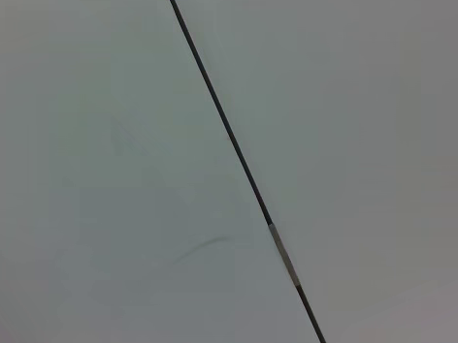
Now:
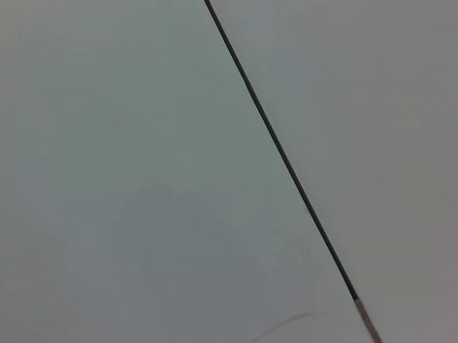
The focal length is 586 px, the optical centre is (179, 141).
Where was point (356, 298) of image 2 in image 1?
[270, 223]
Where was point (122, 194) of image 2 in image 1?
[46, 117]
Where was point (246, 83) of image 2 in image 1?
[177, 10]
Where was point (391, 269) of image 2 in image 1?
[305, 197]
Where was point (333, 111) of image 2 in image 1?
[260, 43]
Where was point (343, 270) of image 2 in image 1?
[260, 197]
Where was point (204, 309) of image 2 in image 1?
[125, 232]
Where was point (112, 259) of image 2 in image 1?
[33, 182]
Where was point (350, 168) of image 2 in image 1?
[273, 99]
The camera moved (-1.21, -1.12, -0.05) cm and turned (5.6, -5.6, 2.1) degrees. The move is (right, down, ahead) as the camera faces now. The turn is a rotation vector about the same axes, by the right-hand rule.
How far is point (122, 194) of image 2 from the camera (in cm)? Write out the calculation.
In image 1: (46, 117)
Lens distortion: small
Without the rotation = (46, 117) rotated by (-5.6, 5.6, -2.1) degrees = (105, 178)
Disparity in x = 105 - 122 = -17 px
Pixels from centre = 105 - 179 = -74 px
Depth = (focal length · move right - pixels from centre · move ahead) / disparity = (586 · (-1.21) - (-74) · (-0.05)) / (-17) = (-709.06 - 3.7) / (-17) = -712.76 / (-17) = 41.9 cm
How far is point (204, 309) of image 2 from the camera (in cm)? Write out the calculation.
In image 1: (125, 232)
Lens distortion: small
Without the rotation = (125, 232) rotated by (-5.6, 5.6, -2.1) degrees = (186, 292)
Disparity in x = 186 - 204 = -18 px
Pixels from centre = 186 - 179 = 7 px
Depth = (focal length · move right - pixels from centre · move ahead) / disparity = (586 · (-1.21) - 7 · (-0.05)) / (-18) = (-709.06 - (-0.35)) / (-18) = -708.71 / (-18) = 39.4 cm
